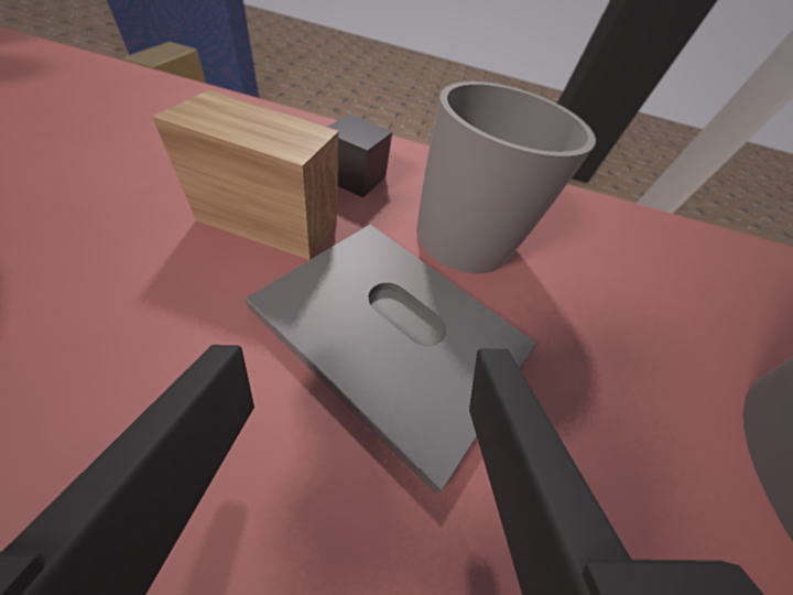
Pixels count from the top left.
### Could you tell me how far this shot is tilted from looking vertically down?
39°.

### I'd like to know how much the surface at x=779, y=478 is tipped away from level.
80°.

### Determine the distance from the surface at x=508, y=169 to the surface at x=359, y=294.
8.4 centimeters.

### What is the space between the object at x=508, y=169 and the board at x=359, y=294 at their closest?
1.4 centimeters.

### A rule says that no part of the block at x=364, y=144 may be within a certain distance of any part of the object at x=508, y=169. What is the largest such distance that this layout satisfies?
3.8 centimeters.

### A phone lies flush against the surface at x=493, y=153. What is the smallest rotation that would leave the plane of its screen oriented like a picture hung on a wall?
1°.

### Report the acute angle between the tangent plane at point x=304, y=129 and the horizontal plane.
0°.

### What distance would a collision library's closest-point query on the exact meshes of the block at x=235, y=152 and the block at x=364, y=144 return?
3.1 centimeters.

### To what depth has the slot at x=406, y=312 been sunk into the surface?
0.6 centimeters.

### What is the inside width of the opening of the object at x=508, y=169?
6.7 centimeters.

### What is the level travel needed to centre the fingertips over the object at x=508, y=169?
13.0 centimeters.

